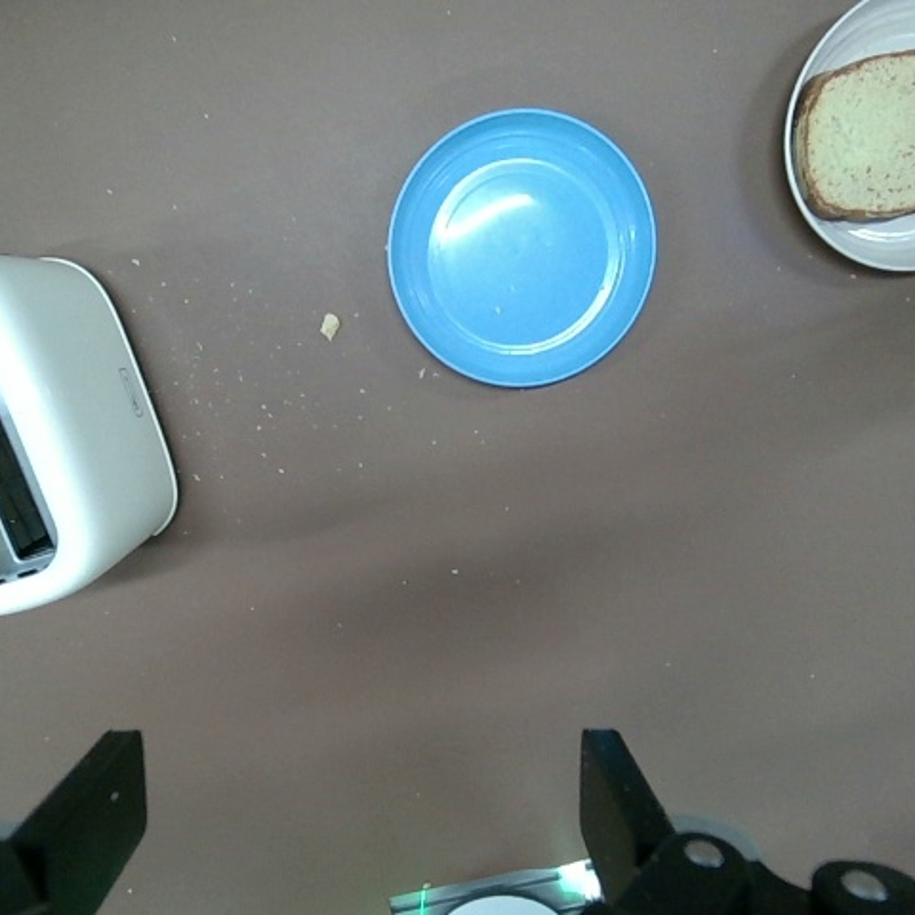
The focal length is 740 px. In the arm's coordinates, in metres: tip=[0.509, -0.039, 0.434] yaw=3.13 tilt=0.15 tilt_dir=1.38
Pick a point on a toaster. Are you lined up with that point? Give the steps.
Toaster: pixel (14, 353)
Spot straight below the gripper: (414, 411)
Offset right in the image ≈ -0.231 m
Offset up in the image ≈ 0.064 m
Image right, in the arm's axes = (cos(yaw), sin(yaw)) = (cos(3.13), sin(3.13)) = (-1.000, 0.012)
Image up, in the arm's axes = (-sin(yaw), cos(yaw)) = (-0.012, -1.000)
Move = offset right × image right + offset up × image up = -0.231 × (-1.000, 0.012) + 0.064 × (-0.012, -1.000) = (0.230, -0.067) m
New position = tip + move = (0.509, -0.039) + (0.230, -0.067) = (0.739, -0.106) m
Distance to move = √(0.230² + (-0.067)²) = 0.240 m
Lined up (within 0.02 m)? 0.240 ≥ 0.02, so no
